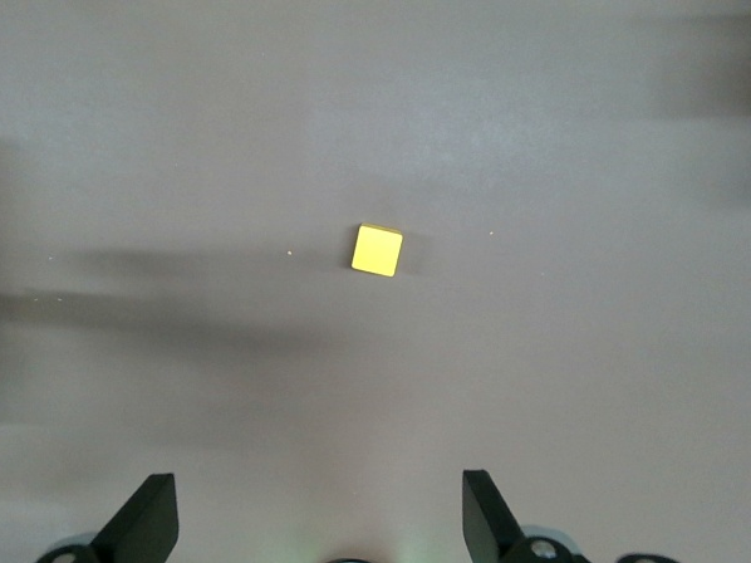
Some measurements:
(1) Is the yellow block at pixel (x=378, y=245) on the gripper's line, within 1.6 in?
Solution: no
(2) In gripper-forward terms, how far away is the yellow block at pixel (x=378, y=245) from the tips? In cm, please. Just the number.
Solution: 39.5
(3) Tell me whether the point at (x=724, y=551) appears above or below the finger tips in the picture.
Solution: below
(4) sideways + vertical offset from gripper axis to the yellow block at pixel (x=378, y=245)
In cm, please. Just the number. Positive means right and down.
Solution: (4.4, -8.0)
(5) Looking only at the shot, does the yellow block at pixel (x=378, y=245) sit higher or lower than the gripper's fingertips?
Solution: higher
